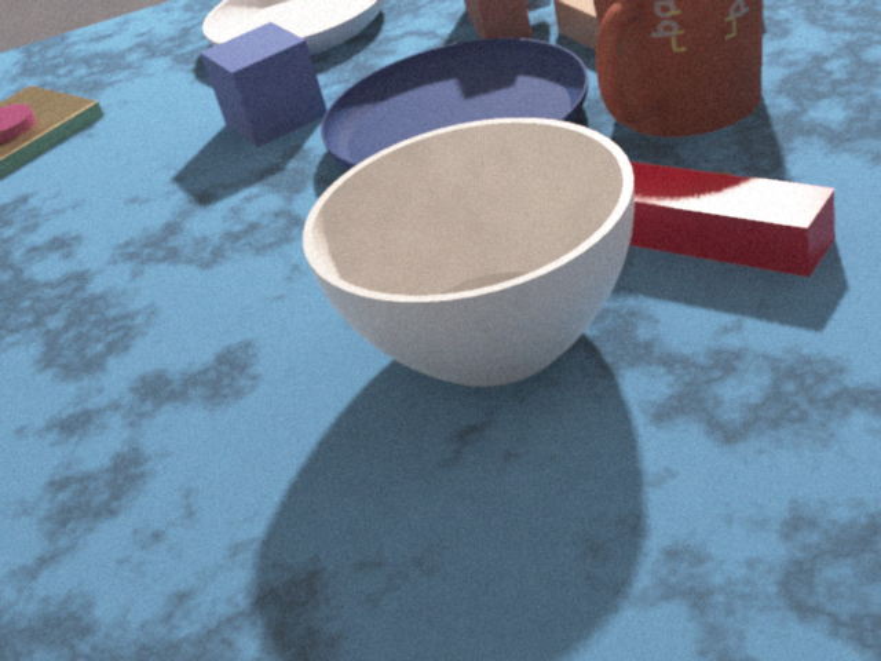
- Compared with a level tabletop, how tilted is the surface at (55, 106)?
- 0°.
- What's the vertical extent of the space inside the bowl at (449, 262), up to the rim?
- 53 mm.
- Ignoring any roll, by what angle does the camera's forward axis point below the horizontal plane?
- 36°.
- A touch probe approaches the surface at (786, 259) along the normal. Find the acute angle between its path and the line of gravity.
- 90°.
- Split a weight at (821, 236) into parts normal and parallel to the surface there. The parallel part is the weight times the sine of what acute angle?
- 90°.
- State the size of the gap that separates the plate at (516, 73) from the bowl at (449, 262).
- 61 mm.
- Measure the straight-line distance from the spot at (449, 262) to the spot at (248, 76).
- 194 mm.
